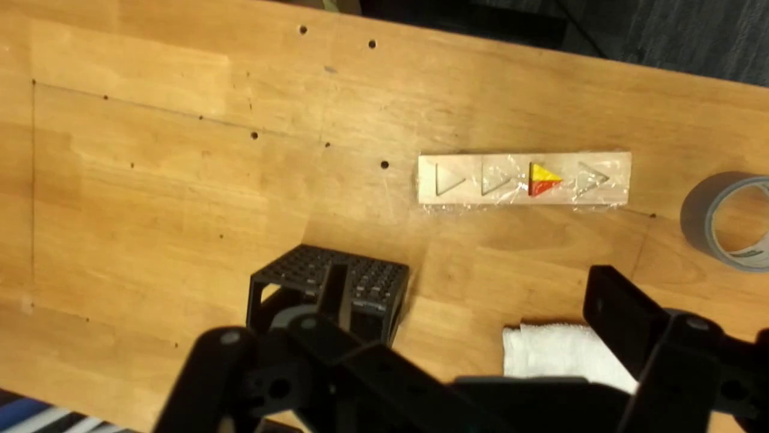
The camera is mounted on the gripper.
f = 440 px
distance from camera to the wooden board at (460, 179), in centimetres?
47.6 centimetres
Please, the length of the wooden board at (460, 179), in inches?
8.6 inches
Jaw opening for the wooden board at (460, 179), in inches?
2.1 inches
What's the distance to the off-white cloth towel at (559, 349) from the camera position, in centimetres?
48.7 centimetres
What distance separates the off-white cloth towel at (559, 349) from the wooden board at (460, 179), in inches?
8.6 inches
